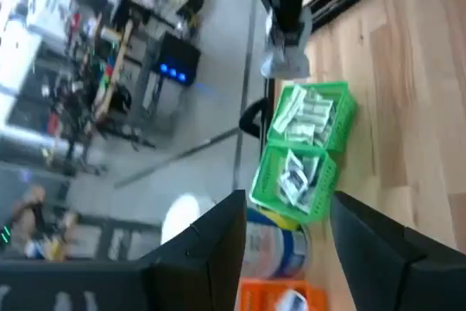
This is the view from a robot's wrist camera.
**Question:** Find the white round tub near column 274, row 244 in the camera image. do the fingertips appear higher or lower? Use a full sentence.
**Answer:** The fingertips are higher in the camera image.

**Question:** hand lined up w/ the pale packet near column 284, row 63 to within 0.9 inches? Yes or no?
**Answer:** no

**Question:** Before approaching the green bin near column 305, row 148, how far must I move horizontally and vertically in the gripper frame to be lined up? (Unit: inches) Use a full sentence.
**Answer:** The sideways and vertical offset from the gripper's axis to the green bin near column 305, row 148 is 1.9 inches to the right and 3.3 inches down.

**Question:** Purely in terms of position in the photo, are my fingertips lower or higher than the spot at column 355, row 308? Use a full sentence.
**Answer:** In the photo, the fingertips appear higher than the spot at column 355, row 308.

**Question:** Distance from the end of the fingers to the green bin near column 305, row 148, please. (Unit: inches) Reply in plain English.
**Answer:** Distance from the fingertips to the green bin near column 305, row 148: 13.6 inches.

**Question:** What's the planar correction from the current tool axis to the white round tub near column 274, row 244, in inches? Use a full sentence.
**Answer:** To aim the arm at the white round tub near column 274, row 244, jog it 0.0 inches to the left and 7.8 inches down.

